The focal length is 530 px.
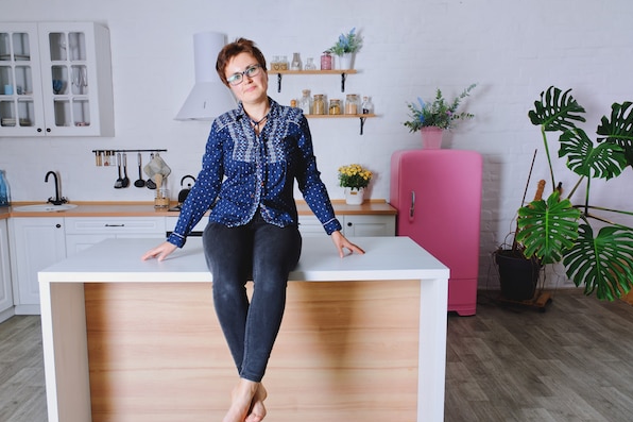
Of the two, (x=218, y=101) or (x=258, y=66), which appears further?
(x=218, y=101)

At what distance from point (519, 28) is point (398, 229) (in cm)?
180

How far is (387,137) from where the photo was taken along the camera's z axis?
407 centimetres

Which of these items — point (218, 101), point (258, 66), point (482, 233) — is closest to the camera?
point (258, 66)

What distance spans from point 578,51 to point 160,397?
12.4 ft

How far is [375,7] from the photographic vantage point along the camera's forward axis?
394 cm

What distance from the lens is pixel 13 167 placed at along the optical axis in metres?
4.05

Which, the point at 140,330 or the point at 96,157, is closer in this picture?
the point at 140,330

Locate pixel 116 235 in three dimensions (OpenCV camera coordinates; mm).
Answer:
(-1370, 167, 3625)

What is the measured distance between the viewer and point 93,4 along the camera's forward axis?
155 inches

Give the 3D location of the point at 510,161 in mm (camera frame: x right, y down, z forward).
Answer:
(1502, -387, 4115)

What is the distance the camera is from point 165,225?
3638 millimetres

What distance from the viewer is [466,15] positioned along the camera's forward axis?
13.0ft

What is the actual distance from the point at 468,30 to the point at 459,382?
2.62 metres

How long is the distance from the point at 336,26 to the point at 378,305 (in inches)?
104

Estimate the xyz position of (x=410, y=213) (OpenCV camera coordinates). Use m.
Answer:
(0.64, 0.01, 3.59)

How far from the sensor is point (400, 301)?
195 cm

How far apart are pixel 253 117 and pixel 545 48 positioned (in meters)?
2.99

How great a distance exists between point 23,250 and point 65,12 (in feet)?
5.82

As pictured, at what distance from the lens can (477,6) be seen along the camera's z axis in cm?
395

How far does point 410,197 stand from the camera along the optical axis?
142 inches

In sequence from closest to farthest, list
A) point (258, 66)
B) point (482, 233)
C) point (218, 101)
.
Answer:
1. point (258, 66)
2. point (218, 101)
3. point (482, 233)

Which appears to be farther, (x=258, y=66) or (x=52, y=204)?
(x=52, y=204)
